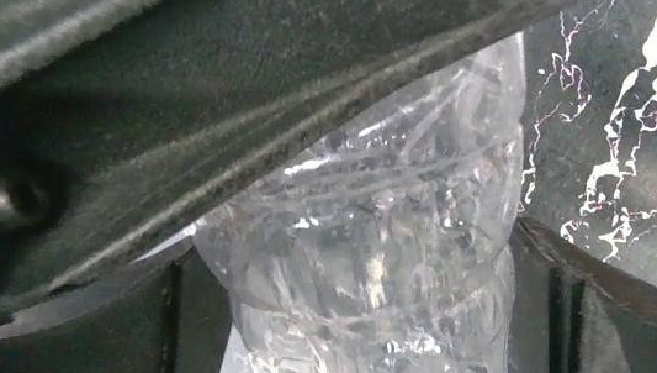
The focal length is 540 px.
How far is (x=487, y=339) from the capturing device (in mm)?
137

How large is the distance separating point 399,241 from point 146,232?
6.6 cm

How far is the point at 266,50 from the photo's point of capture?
0.06 meters

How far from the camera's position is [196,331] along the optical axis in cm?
11.8

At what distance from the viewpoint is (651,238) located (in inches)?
10.39

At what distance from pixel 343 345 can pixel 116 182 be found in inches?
3.14

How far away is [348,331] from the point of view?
0.428ft

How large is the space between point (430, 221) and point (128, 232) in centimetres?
7.1

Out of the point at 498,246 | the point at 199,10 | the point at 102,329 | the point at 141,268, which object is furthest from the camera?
the point at 498,246

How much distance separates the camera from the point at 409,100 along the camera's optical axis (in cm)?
11.1

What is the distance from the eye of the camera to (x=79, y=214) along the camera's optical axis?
70mm

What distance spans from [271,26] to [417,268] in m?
0.08

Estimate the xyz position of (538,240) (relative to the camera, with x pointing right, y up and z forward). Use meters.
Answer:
(0.047, -0.012, 0.116)

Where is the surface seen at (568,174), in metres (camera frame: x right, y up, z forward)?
(0.137, 0.006, 0.289)

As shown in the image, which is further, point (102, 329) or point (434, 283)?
point (434, 283)

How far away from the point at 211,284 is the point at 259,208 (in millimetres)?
22

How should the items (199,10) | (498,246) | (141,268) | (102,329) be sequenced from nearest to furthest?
(199,10) → (102,329) → (141,268) → (498,246)

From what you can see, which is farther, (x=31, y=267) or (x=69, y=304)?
(x=69, y=304)

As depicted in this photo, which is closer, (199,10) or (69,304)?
(199,10)

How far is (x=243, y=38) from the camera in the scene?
0.06m

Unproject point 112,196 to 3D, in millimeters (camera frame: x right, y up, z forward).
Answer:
(-26, -1, 70)

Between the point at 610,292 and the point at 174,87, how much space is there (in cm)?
7.4

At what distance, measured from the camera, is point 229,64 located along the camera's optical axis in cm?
6.4
